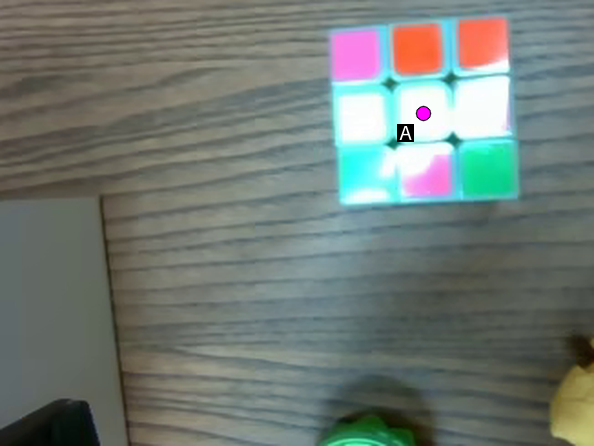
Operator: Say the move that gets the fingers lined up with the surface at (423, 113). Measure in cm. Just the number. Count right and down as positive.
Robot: +1.7, -2.5
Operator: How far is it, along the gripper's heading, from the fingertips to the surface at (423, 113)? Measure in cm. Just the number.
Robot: 10.5
